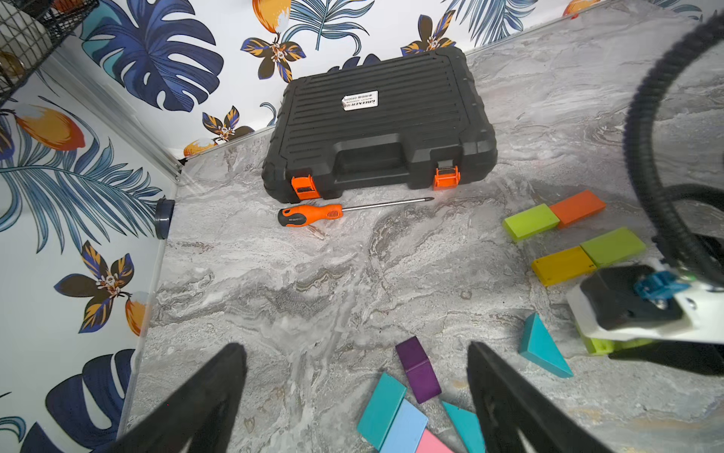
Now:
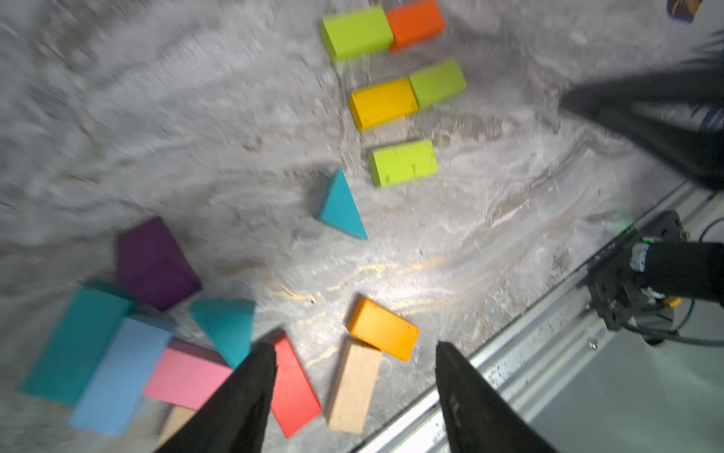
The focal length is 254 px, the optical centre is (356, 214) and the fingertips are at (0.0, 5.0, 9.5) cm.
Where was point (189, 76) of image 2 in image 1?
[429, 257]
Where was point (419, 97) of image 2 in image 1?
[595, 259]
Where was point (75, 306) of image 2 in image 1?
[380, 385]
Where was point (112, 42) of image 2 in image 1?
[396, 245]
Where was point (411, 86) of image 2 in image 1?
[585, 251]
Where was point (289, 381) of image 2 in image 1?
out of view
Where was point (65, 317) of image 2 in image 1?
[376, 390]
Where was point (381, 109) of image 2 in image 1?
[562, 270]
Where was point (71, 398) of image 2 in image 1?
[377, 446]
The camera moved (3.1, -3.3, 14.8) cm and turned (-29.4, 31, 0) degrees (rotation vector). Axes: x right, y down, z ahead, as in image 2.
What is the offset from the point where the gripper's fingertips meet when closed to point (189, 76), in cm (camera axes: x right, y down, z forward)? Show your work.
Match in image 1: (429, 257)
Lens distortion: small
Without the rotation = (429, 257) rotated by (29.4, -31, 0) degrees = (285, 119)
Shift in x = 285 − 189 = 96 px
Pixels from centre = 285 − 356 = -71 px
Depth = (focal length × move right − pixels from centre × move ahead) / shift = (254 × 3.1 − (-71) × 14.8) / 96 = (787.4 − (-1050.8)) / 96 = 1838.2 / 96 = 19.1 cm
Right of the camera ≈ -12.6 cm
Down from the camera ≈ -9.6 cm
Offset = (right, down, depth) − fingertips = (-12.6, -9.6, 19.1) − (0.0, 5.0, 9.5) = (-12.6, -14.6, 9.6) cm
Is that point where the fingertips would close? no
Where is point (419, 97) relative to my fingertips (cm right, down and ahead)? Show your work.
Match in image 1: (595, 259)
Lens distortion: small, but non-square pixels can throw off triangulation
Estimated depth ≈ 23.4 cm
Right of the camera ≈ 5.8 cm
Down from the camera ≈ -10.0 cm
Offset = (right, down, depth) − fingertips = (5.8, -10.0, 23.4) − (0.0, 5.0, 9.5) = (5.8, -15.0, 13.9) cm
Is that point where the fingertips would close? no
